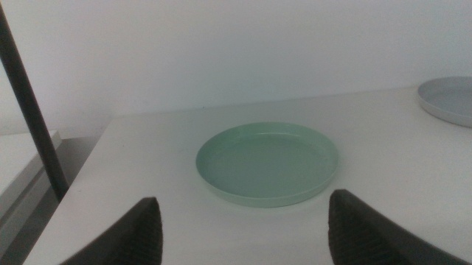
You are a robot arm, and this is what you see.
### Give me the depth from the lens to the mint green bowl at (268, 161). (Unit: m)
roughly 0.466 meters

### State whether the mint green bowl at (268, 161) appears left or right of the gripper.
right

